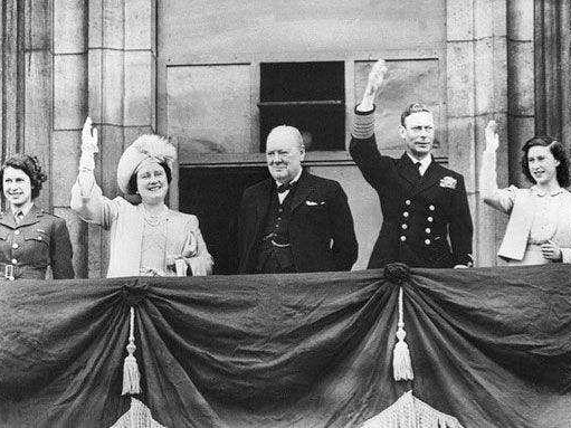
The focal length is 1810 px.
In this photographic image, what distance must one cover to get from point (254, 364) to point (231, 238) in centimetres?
299

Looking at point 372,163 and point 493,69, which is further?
point 493,69

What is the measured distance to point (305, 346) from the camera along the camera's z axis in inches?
512

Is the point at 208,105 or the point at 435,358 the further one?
the point at 208,105

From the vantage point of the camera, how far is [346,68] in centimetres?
1636

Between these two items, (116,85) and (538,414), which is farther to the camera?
(116,85)

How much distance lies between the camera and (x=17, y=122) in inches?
631

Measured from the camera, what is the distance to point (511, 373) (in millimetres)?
12920

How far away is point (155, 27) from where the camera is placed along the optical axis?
16.5 m

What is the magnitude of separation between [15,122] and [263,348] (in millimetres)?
4082

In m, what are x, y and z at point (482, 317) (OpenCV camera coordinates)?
(1.41, 0.74, 12.94)

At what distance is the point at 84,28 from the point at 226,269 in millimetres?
2572

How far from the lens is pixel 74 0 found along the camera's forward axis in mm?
16313

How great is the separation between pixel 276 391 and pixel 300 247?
1209mm

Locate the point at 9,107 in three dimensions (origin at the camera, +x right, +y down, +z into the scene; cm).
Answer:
(-245, -94, 1600)

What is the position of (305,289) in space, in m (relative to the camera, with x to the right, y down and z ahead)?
(0.15, 0.55, 13.13)

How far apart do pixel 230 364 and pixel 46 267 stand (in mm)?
1911

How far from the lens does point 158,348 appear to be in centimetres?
1313

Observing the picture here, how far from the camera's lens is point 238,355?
43.0 feet

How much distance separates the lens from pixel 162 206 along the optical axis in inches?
548

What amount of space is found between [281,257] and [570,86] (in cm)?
350
